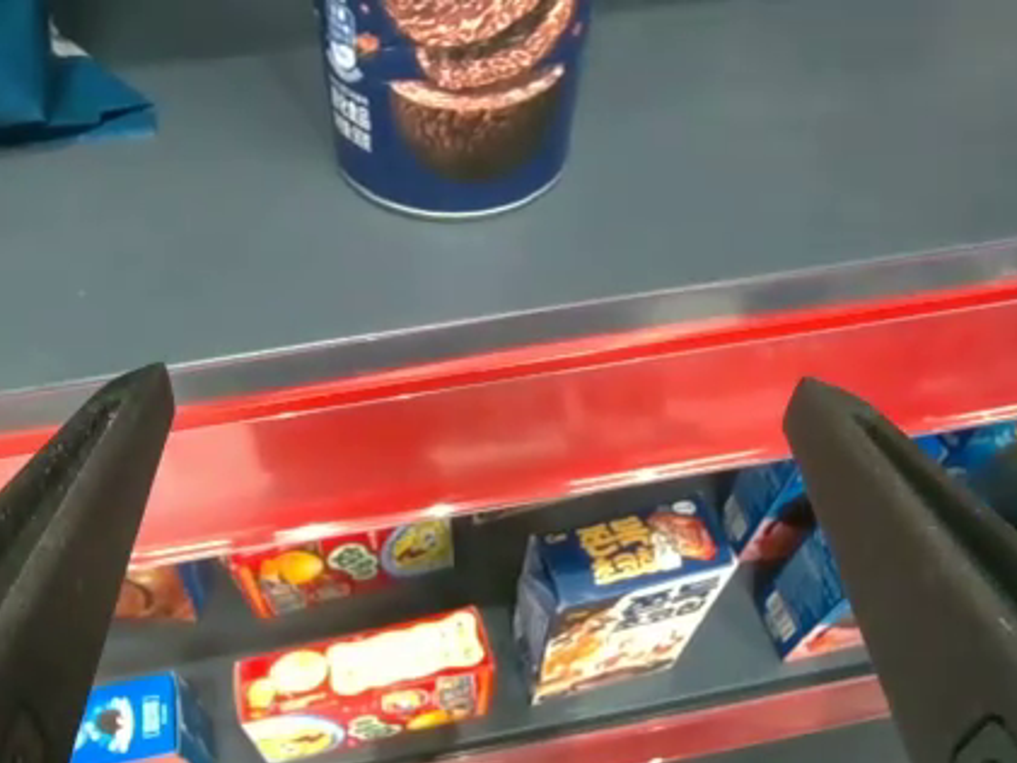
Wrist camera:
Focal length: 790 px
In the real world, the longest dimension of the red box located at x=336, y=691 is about 15 cm.
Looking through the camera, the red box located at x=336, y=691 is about 45 cm away.
